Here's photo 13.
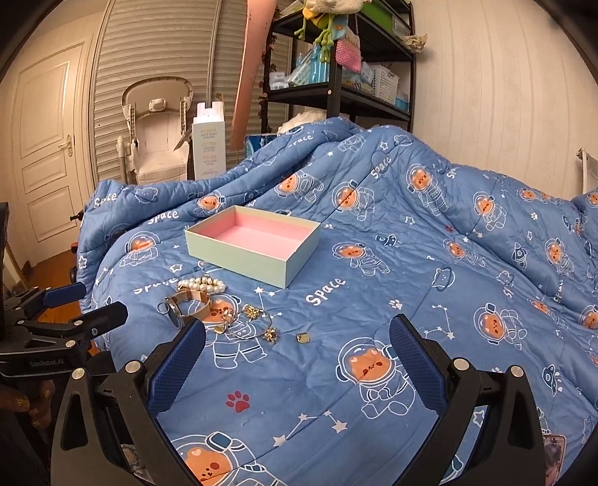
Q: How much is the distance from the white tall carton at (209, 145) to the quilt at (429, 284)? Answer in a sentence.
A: It's about 75.2 centimetres.
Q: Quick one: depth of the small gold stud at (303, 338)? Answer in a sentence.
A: The camera is 24.9 centimetres from the small gold stud at (303, 338).
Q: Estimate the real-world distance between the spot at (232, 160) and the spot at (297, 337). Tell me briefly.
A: Just about 136.2 centimetres.
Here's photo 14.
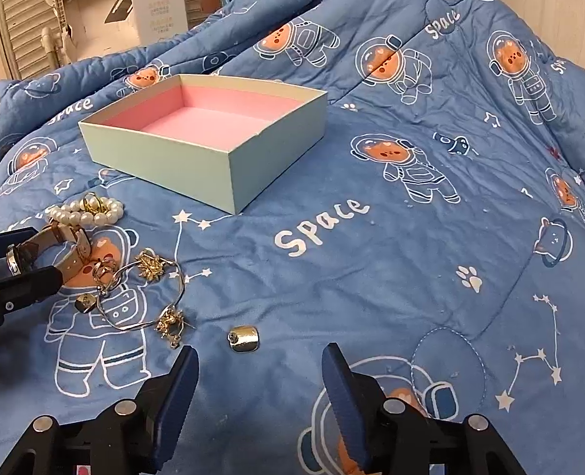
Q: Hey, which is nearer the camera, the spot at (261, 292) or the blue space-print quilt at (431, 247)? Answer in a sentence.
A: The closer one is the spot at (261, 292).
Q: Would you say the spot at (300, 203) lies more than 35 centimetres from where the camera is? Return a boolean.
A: false
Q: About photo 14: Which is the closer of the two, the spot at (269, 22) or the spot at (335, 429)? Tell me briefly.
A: The spot at (335, 429), it seems.
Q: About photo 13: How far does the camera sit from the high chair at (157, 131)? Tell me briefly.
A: 112.5 centimetres, roughly.
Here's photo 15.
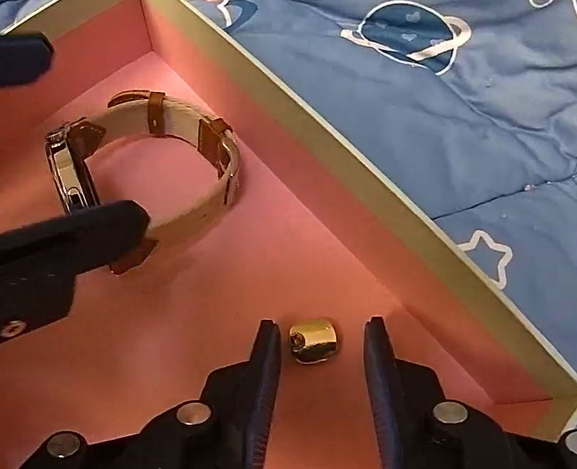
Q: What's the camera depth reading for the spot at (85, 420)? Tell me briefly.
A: About 11.9 centimetres.
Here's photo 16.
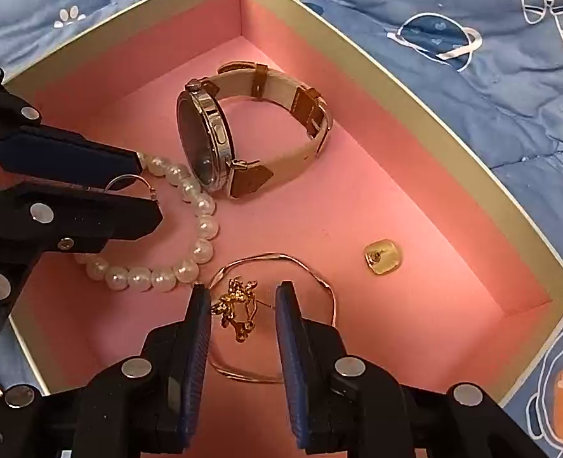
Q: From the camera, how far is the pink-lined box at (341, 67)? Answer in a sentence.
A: It's roughly 14.6 centimetres from the lens.
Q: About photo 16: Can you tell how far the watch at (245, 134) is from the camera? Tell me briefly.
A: 17.0 centimetres.
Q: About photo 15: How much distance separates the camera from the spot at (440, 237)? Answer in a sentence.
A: It's 9.3 centimetres away.
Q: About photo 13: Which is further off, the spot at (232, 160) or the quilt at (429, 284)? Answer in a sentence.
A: It's the spot at (232, 160).
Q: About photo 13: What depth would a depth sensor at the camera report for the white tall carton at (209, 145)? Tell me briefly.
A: Close to 68.0 centimetres.
